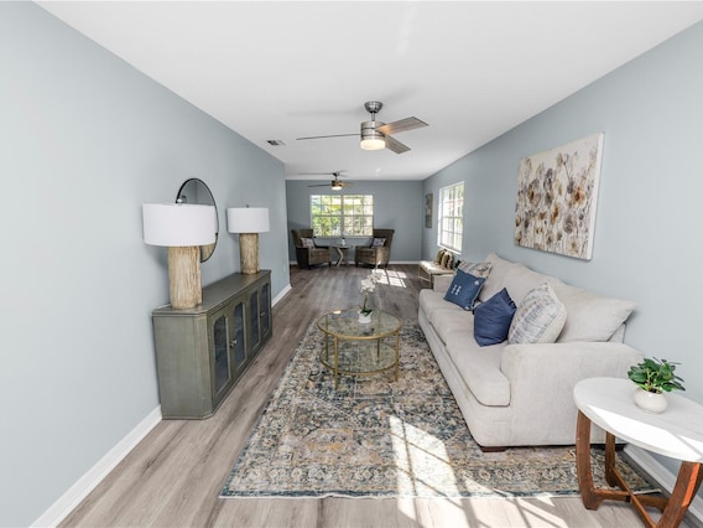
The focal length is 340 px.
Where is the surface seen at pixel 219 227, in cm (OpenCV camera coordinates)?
(-130, -36, 344)

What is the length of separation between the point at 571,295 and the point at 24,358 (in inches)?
120

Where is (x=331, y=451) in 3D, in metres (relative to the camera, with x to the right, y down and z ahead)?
(-0.12, 1.14, 2.05)

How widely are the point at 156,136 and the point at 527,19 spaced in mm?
2378

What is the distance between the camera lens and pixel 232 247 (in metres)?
3.81

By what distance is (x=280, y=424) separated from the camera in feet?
7.65

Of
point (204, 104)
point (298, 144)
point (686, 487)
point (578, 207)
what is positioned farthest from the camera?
point (298, 144)

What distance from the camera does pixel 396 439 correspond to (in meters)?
2.15

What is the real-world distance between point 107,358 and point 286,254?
4338mm

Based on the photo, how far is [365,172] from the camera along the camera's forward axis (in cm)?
759

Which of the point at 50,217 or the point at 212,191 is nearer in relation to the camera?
the point at 50,217

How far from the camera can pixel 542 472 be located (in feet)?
5.99

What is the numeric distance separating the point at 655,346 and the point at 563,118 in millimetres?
1841

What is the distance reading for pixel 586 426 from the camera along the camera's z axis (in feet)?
5.15

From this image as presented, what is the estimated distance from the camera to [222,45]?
6.18 ft

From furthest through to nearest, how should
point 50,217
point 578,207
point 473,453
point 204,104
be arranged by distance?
1. point 204,104
2. point 578,207
3. point 473,453
4. point 50,217

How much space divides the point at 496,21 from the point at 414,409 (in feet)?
7.90

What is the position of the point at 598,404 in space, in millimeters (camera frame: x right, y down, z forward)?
(1074, 610, 1406)

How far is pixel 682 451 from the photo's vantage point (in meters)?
1.14

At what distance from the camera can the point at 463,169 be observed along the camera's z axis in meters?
5.37

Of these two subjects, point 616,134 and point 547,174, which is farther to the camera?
point 547,174

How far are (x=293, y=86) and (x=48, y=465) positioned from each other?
2552 millimetres

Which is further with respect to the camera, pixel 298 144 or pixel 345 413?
pixel 298 144
